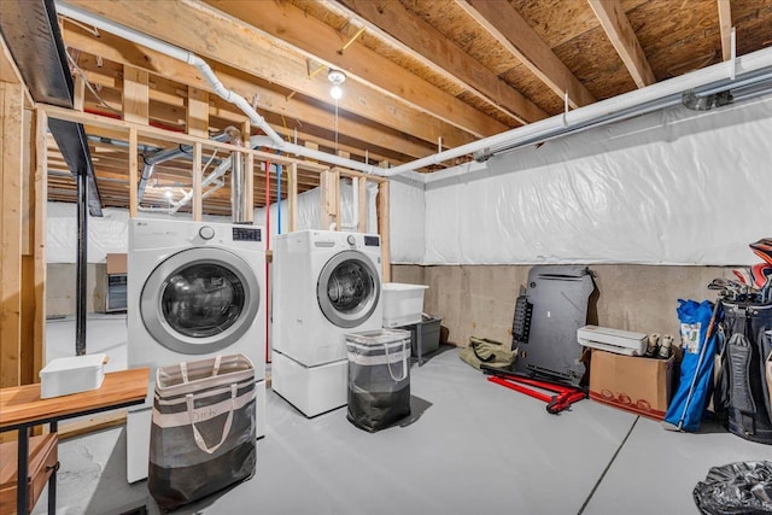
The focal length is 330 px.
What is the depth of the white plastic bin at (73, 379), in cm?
126.6
